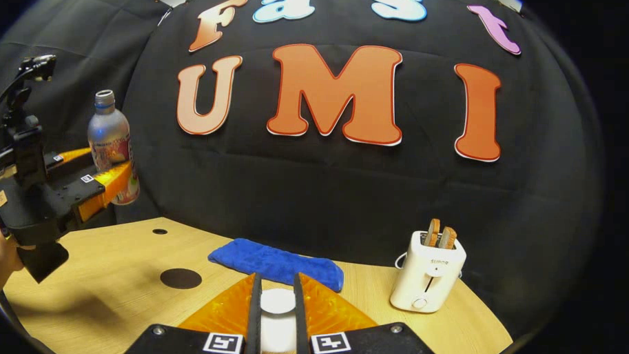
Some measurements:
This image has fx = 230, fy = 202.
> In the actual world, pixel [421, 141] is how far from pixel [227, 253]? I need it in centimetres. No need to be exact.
Somewhere around 60 centimetres.
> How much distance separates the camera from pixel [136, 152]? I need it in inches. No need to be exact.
Around 30 inches.
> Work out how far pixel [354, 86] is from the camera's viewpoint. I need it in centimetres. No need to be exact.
52 centimetres or so.
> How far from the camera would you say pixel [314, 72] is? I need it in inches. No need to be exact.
Around 21 inches.
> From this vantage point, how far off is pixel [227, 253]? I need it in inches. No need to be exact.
21 inches.
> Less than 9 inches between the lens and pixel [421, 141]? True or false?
false
